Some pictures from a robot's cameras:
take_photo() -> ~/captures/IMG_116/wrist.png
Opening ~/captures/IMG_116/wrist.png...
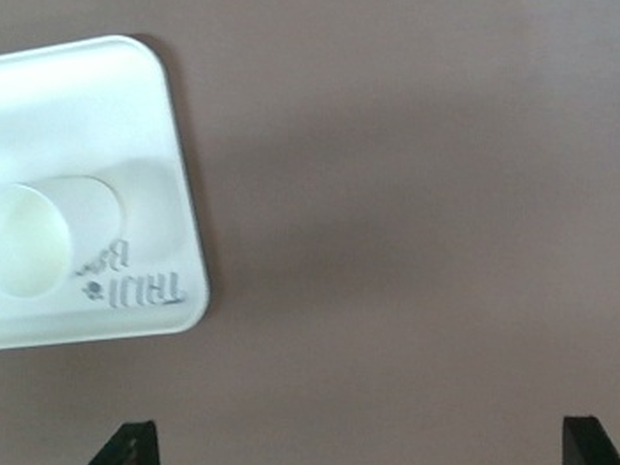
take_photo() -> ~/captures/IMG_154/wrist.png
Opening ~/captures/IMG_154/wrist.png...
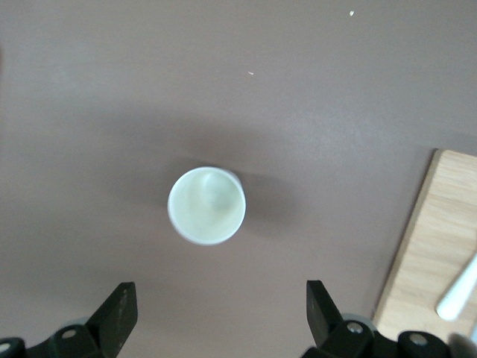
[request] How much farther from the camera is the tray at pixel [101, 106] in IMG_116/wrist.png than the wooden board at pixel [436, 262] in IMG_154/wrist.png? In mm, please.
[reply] 159 mm
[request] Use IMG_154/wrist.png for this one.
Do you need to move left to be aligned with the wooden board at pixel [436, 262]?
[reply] no
